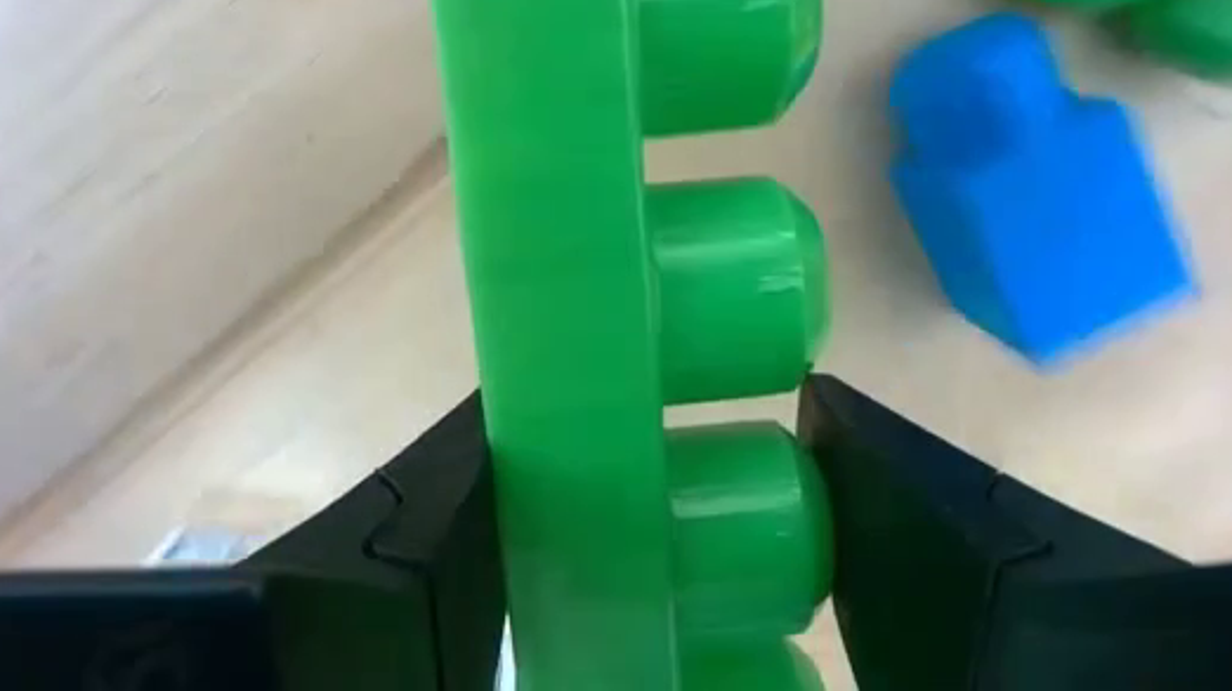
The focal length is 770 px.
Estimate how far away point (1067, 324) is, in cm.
13.9
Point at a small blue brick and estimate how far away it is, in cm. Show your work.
Pixel: (1020, 170)
Opposite edges: (954, 32), (1098, 331)
Size in the image = sqrt((1098 - 954)^2 + (331 - 32)^2) = 332 px
Physical size ≈ 6.1 cm
Distance from the camera = focal length * physical size / size in the image = 770 * 6.1 / 332 = 14.1 cm
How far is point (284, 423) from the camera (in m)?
0.17
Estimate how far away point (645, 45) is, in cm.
7.9
